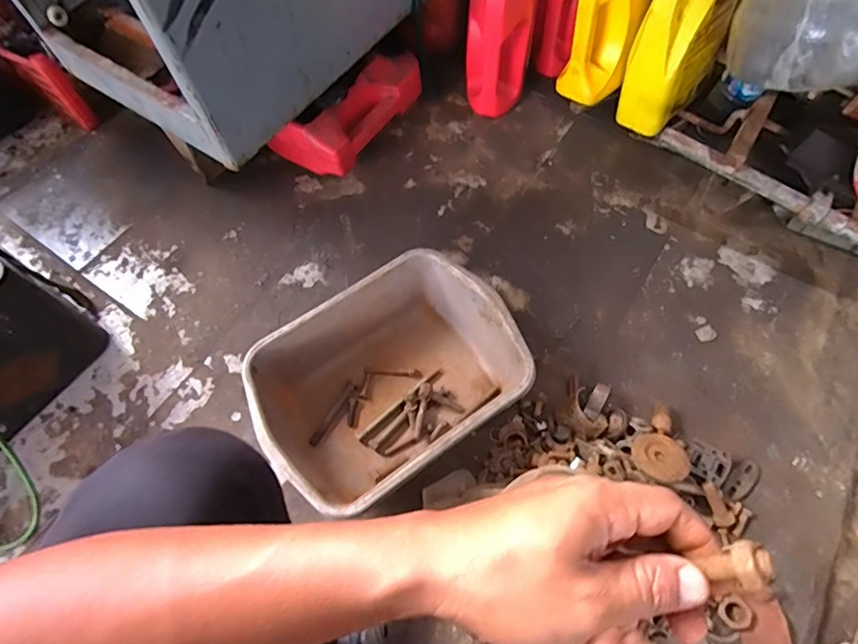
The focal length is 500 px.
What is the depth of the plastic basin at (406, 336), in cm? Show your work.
Edge pixels: (264, 455), (507, 308)
Real size ≈ 40.0 cm
Apparent size = √((507 − 264)² + (455 − 308)²) = 284 px
Distance = focal length × real size ÷ apparent size = 500 × 40.0 ÷ 284 = 70.4 cm
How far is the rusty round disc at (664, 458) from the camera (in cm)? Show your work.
Edge pixels: (631, 458), (689, 458)
Real size ≈ 7.5 cm
Apparent size = 689 − 631 = 58 px
Distance = focal length × real size ÷ apparent size = 500 × 7.5 ÷ 58 = 64.7 cm
